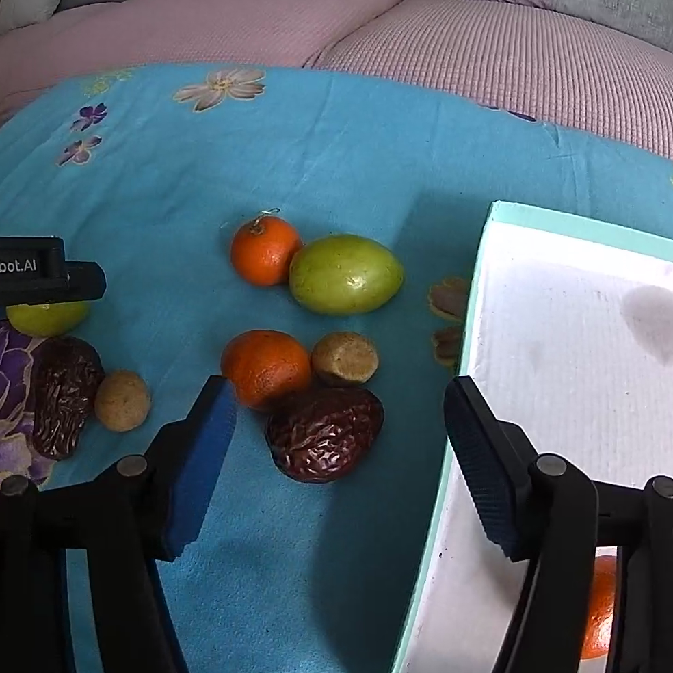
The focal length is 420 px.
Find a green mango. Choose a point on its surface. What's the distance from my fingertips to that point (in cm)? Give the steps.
Where the fingertips would meet: at (339, 391), depth ≈ 12.9 cm
Green mango: at (340, 273), depth ≈ 17.5 cm
Forward = object depth - fingertip depth = 17.5 - 12.9 = 4.6 cm
Right of the fingertips ≈ 0.0 cm
Down from the fingertips ≈ -3.8 cm
Distance = √(forward² + right² + down²) = √(4.6² + 0.0² + (-3.8)²) = 6.0 cm
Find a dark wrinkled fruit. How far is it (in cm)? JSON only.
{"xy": [321, 431], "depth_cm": 13.0}
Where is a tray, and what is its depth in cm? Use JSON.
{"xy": [640, 356], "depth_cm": 16.1}
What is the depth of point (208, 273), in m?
0.210
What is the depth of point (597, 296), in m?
0.184
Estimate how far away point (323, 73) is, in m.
0.340
